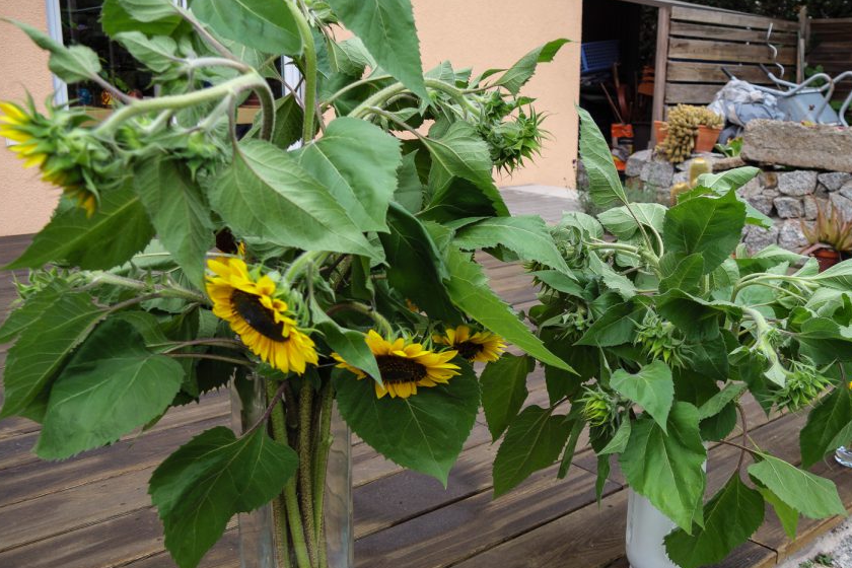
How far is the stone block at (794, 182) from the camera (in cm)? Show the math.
Opposite edges: (776, 183), (816, 183)
True size ≈ 22.3 cm
Size in pixels = 816 - 776 = 40 px
Focal length ≈ 820 px
Distance from the camera = focal length * true size / size in pixels = 820 * 22.3 / 40 = 457.1 cm
